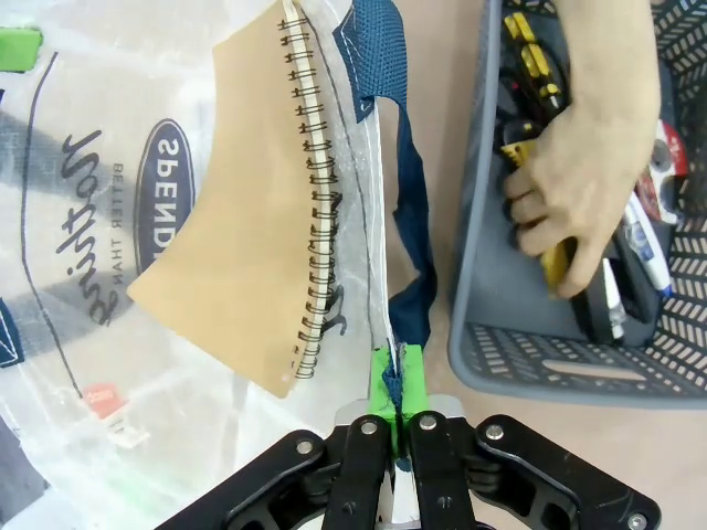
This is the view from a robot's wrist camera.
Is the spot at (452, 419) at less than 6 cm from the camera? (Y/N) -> N
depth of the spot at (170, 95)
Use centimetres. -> around 33.7 cm
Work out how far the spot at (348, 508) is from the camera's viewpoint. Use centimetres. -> around 7.6 cm
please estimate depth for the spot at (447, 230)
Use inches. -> around 13.4 in
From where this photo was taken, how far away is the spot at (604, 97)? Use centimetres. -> around 19.5 cm
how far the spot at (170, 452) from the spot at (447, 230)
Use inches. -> around 14.2 in
